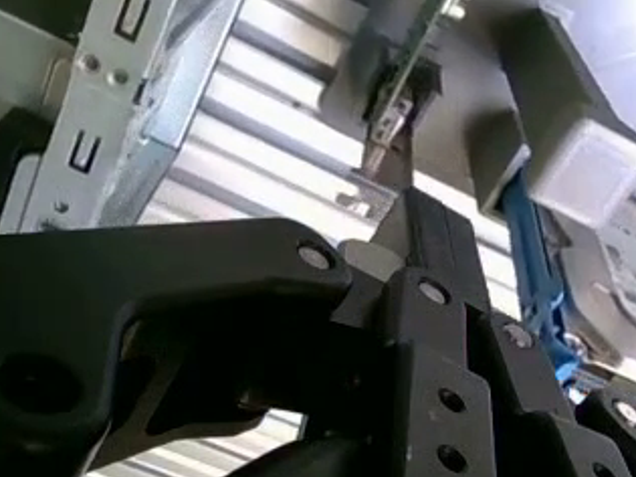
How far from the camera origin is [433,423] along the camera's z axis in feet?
0.276

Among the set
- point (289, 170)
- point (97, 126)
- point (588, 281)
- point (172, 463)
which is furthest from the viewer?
point (172, 463)

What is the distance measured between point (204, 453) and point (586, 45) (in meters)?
0.315

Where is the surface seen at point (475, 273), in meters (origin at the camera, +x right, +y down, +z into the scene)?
(0.028, 0.006, 0.137)

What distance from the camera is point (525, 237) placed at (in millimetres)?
300

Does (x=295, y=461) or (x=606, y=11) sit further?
(x=606, y=11)

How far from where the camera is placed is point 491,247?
400mm

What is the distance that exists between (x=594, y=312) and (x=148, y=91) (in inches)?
6.28

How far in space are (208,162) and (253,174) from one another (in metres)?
0.022

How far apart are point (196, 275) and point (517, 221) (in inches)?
9.36

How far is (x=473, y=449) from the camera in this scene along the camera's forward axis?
0.273 feet

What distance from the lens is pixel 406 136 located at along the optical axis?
0.299 meters

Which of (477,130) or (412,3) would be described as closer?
(412,3)

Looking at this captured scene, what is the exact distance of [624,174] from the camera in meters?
0.221

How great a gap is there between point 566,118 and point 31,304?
0.179 meters

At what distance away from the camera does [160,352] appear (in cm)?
9.5

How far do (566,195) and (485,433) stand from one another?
15.2 cm

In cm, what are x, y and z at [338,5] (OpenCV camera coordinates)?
(0.9, -10.0, 34.7)

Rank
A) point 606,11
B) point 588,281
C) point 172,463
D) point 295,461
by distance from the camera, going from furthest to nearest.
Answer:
point 172,463
point 606,11
point 588,281
point 295,461

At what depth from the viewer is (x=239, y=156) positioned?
0.387m

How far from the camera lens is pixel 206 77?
36.2cm

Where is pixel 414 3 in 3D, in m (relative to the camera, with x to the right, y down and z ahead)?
(0.042, -0.100, 0.339)
